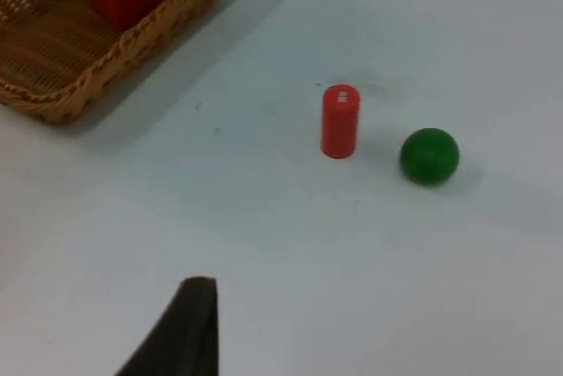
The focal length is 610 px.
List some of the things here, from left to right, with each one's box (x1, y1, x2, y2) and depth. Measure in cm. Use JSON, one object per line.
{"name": "red cylinder", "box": [320, 84, 360, 159], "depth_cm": 46.0}
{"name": "green ball", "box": [399, 128, 459, 185], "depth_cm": 45.5}

